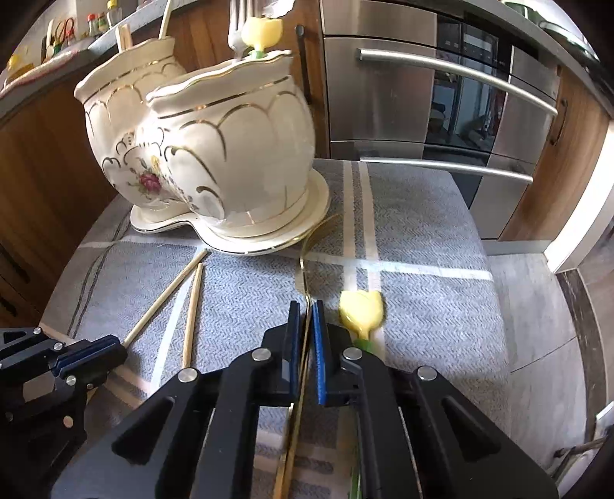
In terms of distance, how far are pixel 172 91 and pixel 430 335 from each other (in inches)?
6.80

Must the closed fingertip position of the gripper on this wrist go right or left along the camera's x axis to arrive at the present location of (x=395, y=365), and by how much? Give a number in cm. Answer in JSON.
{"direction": "right", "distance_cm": 4.6}

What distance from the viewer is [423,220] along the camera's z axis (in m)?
0.163

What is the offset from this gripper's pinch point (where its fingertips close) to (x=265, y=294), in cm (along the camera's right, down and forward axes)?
(-2.5, -1.0, 1.2)

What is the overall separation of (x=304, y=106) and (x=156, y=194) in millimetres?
113

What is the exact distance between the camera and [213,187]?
101 millimetres

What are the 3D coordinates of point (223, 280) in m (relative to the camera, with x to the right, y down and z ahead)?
(-0.054, 0.019, 0.151)

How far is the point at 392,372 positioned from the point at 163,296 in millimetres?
150

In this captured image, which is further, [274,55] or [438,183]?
[438,183]

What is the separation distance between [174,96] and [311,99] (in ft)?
1.155

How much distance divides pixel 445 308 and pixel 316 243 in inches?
3.75

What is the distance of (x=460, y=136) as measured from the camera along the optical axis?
378 mm

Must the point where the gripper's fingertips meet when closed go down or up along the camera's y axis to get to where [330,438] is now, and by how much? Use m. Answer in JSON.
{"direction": "down", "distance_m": 0.052}

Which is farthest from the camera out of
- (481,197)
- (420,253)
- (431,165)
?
(481,197)

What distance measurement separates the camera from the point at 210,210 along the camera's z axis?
0.379 feet

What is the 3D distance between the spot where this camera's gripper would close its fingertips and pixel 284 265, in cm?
4.0

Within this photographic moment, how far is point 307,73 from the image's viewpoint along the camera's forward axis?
0.314 m

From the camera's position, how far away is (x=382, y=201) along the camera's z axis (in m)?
0.179

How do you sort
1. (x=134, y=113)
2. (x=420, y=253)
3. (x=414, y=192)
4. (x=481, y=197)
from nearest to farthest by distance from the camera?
(x=134, y=113) < (x=420, y=253) < (x=414, y=192) < (x=481, y=197)

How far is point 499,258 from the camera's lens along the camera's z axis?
2.247 feet

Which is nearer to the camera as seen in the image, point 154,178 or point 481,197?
point 154,178

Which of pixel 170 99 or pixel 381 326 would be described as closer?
pixel 170 99

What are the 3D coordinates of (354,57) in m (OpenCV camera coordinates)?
(0.083, -0.323, 0.288)

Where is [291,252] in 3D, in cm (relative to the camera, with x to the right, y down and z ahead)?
(-0.9, 0.1, 16.0)

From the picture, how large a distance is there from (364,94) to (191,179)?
0.380m

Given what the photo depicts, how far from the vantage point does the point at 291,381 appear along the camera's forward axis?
69 mm

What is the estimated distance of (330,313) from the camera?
12.8cm
